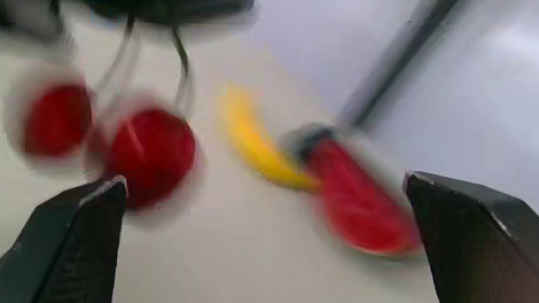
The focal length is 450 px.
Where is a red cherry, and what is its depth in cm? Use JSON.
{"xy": [57, 123], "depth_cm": 13.7}
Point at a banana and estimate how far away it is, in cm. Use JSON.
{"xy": [248, 137], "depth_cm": 51.1}
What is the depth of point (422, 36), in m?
0.754
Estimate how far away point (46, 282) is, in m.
0.060
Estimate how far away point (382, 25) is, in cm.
79.6
